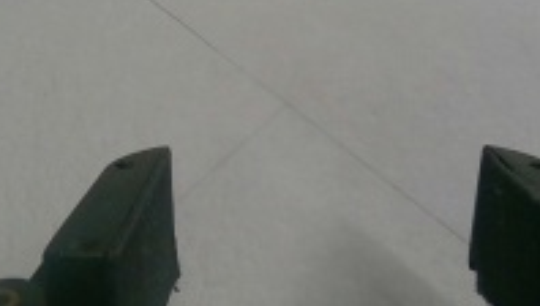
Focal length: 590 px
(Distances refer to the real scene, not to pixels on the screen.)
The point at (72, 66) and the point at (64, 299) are 11.8cm apart.
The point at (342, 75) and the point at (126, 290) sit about 10.6cm from each other.
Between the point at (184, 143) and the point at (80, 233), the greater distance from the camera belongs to the point at (184, 143).
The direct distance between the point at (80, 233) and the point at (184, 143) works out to 8.5cm.
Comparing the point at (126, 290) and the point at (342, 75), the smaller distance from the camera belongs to the point at (126, 290).
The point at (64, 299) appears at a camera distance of 6.9cm.
